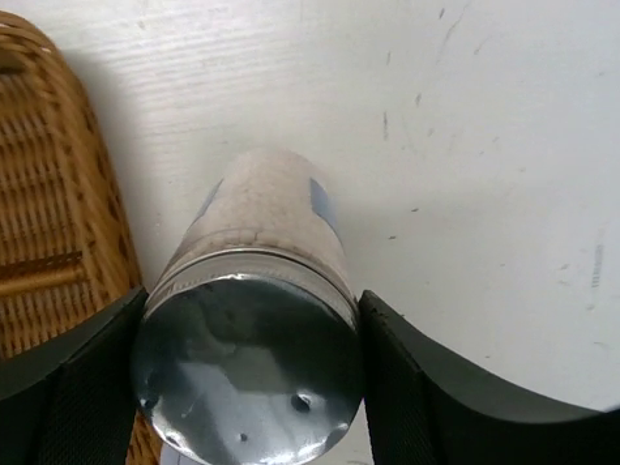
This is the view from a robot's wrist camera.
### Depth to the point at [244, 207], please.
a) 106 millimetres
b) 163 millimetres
b)

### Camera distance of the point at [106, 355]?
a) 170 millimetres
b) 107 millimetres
b)

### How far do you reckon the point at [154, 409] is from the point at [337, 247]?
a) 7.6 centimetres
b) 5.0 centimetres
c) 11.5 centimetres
a)

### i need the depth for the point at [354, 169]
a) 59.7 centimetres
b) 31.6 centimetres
b)

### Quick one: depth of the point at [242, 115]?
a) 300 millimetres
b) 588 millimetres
a)

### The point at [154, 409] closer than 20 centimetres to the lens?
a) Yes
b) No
a)

